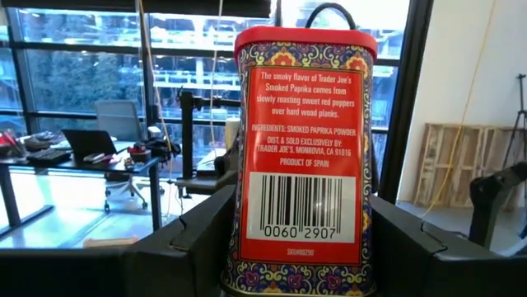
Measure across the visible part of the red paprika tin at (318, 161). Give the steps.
Physical span ≈ 3.9 cm
Opposite edges: (239, 160), (370, 162)
Span in the image = √((370 - 239)² + (162 - 160)²) = 131 px
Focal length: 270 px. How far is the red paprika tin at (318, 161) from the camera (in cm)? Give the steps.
Depth = focal length × physical span / span in the image = 270 × 3.9 / 131 = 8.0 cm
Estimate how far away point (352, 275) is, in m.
0.075
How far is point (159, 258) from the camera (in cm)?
4.7
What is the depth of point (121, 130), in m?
3.065
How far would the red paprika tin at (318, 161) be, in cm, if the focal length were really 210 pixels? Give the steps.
Depth = focal length × physical span / span in the image = 210 × 3.9 / 131 = 6.3 cm
